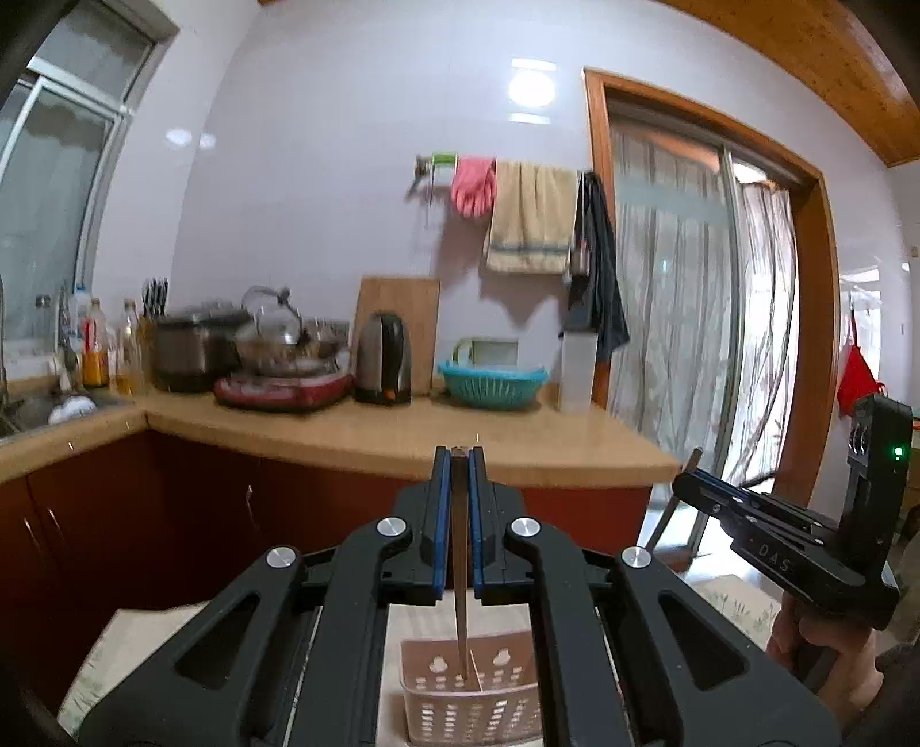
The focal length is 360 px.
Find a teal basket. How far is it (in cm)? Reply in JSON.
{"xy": [480, 387], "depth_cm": 85.6}
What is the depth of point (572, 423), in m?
0.813
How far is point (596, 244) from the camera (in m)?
0.964
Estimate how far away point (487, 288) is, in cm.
108.9
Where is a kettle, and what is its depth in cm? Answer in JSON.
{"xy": [384, 354], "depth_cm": 83.0}
